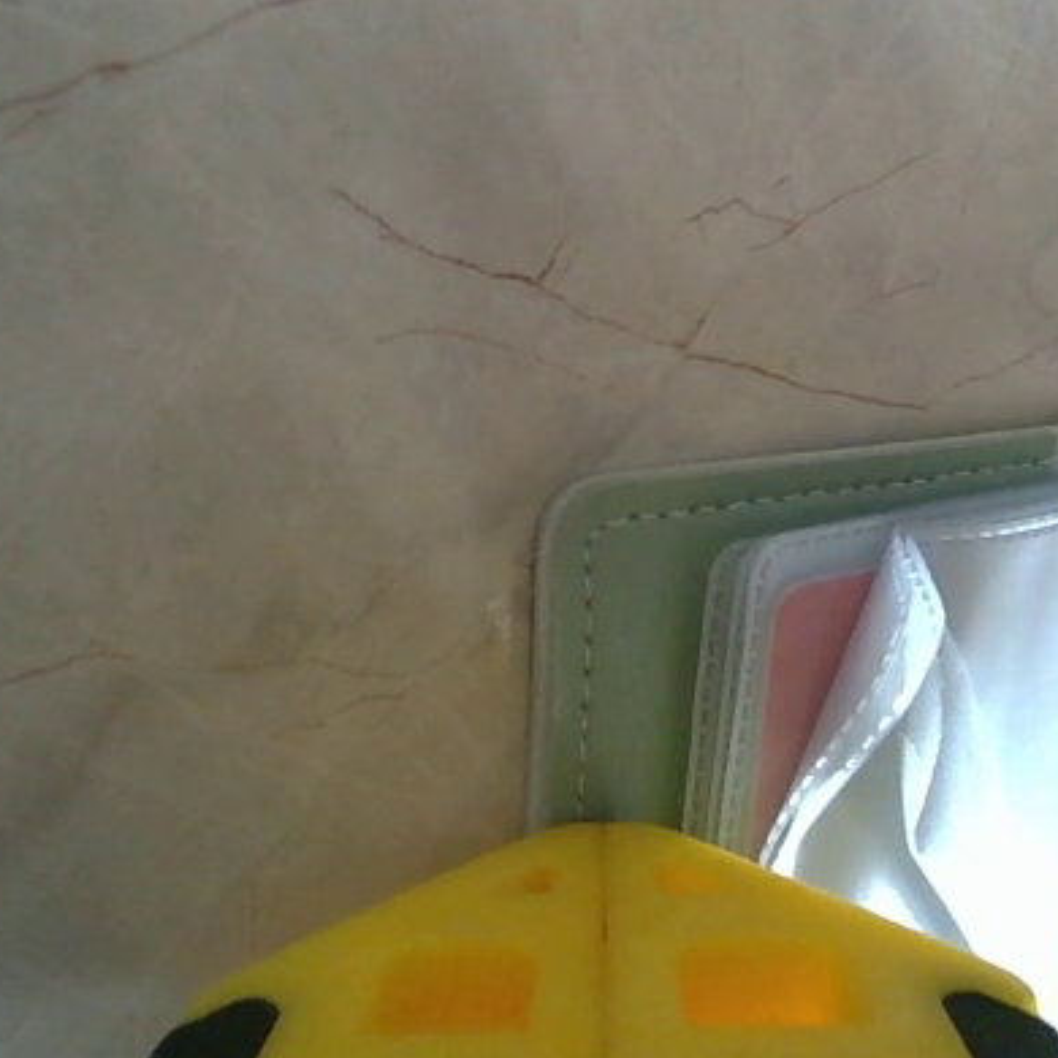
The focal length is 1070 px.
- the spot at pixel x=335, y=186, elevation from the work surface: 0.0 centimetres.
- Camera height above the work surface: 6.9 centimetres.
